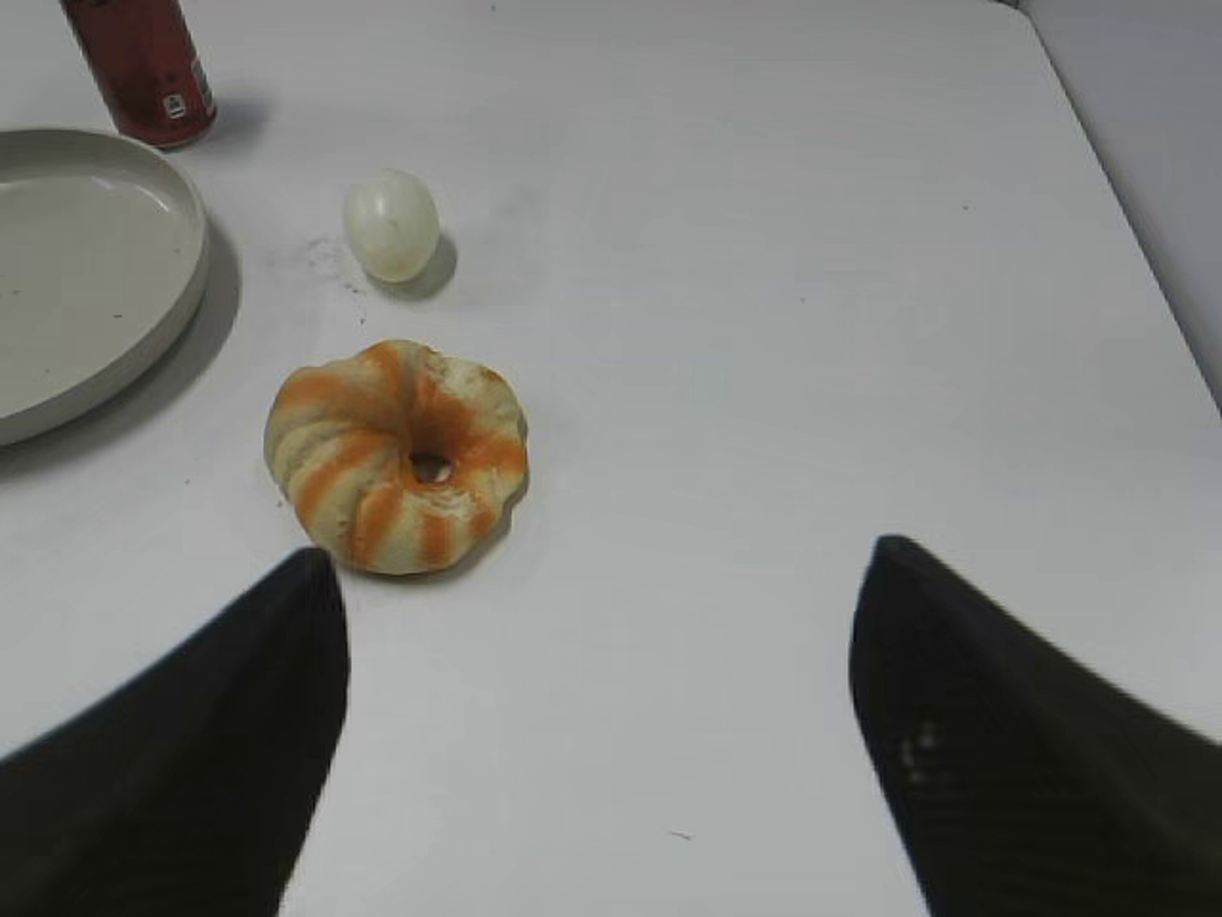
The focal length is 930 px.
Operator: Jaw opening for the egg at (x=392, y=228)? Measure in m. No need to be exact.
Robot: roughly 0.05 m
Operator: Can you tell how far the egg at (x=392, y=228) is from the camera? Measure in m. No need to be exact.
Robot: Depth: 0.46 m.
